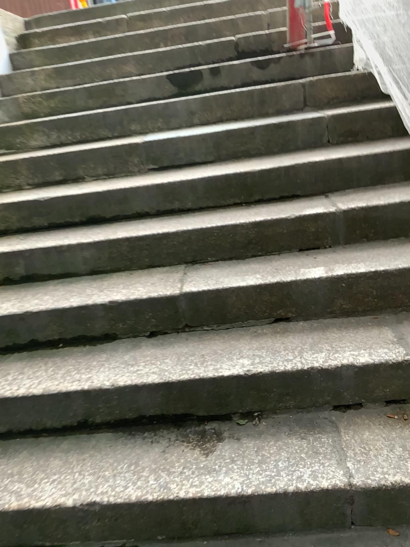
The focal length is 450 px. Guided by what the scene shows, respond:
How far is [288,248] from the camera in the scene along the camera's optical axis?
2068 millimetres

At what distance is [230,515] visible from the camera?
1349 mm

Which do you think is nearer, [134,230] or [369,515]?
[369,515]

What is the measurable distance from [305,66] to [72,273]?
216 cm

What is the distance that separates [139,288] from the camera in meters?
1.99

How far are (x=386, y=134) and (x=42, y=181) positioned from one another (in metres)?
1.98

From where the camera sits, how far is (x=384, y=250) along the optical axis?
76.9 inches

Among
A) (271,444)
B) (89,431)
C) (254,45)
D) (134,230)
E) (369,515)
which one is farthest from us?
(254,45)

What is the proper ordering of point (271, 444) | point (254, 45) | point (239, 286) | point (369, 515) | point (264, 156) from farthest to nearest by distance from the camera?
1. point (254, 45)
2. point (264, 156)
3. point (239, 286)
4. point (271, 444)
5. point (369, 515)

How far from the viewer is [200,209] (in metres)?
2.32

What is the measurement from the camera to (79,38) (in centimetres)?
403

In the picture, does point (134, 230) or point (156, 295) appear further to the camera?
point (134, 230)

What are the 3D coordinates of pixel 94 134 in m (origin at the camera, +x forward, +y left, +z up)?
(2.94, 0.71, 0.86)

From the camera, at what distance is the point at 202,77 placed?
10.8ft

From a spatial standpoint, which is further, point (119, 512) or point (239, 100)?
point (239, 100)

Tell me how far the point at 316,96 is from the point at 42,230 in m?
1.81

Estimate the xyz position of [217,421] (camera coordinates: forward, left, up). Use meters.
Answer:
(1.63, -0.05, -0.55)

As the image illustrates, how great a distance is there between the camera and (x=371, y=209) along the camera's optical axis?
2.02 meters

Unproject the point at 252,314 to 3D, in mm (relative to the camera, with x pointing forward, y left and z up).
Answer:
(1833, -193, -188)

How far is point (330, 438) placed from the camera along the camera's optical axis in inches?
58.3

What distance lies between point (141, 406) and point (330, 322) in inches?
31.3

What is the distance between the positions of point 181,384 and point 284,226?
871 millimetres

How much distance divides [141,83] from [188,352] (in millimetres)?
2314
